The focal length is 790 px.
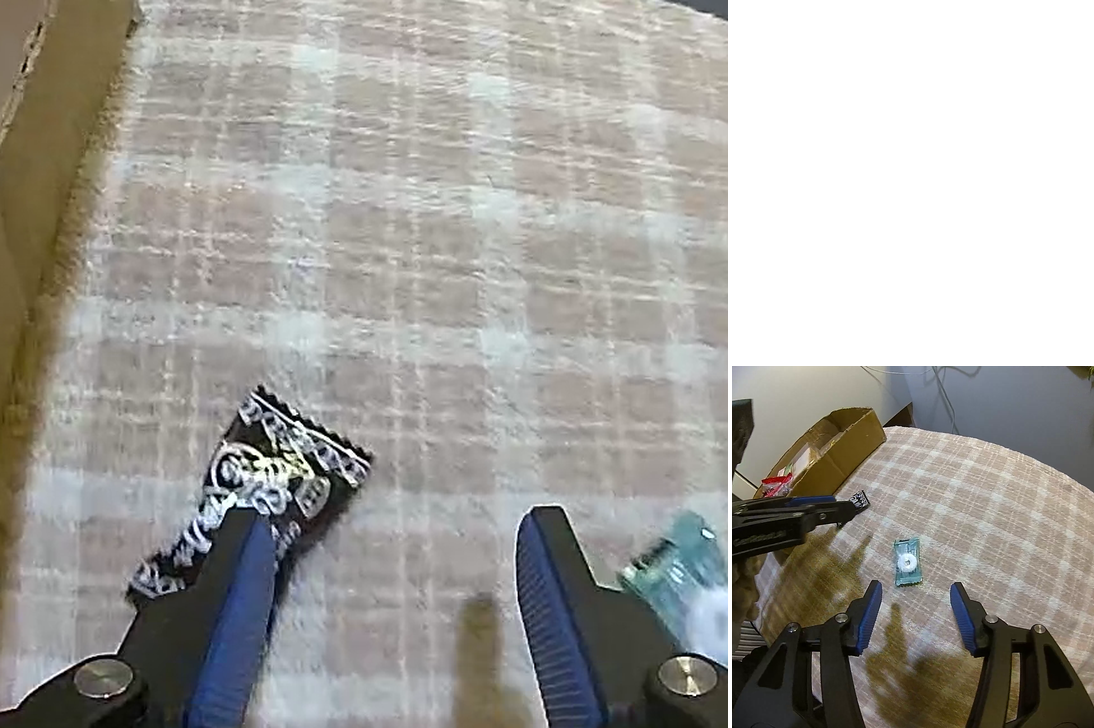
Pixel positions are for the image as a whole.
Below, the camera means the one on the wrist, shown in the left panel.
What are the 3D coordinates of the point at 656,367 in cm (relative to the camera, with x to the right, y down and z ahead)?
(7.1, 0.1, 18.3)

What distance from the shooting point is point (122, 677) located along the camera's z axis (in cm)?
7.9

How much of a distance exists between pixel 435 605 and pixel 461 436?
1.44 inches

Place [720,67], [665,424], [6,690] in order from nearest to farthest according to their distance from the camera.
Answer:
[6,690] → [665,424] → [720,67]

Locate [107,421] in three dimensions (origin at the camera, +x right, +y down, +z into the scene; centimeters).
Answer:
(-5.2, 1.2, 15.5)

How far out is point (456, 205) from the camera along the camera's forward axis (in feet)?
0.61

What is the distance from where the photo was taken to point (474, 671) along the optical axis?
15.1cm

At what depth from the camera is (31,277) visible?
147 millimetres

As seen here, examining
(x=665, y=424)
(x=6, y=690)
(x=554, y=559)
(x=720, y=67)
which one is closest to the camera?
(x=554, y=559)

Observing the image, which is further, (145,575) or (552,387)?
(552,387)

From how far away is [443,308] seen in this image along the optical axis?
0.581 feet

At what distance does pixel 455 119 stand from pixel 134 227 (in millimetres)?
86

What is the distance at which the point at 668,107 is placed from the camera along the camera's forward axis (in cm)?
21.5

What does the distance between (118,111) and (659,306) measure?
0.14 metres

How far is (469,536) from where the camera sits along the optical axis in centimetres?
16.0

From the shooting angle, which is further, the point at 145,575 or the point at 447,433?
the point at 447,433

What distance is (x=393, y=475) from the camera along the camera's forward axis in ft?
0.53

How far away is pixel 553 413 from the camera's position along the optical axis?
173 millimetres

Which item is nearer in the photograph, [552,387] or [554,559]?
[554,559]

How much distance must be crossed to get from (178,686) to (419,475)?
0.09 meters

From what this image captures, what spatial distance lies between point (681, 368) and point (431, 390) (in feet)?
0.21

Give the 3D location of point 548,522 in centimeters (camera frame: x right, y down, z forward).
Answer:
(2.7, 2.4, 11.4)

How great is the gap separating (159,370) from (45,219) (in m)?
0.04
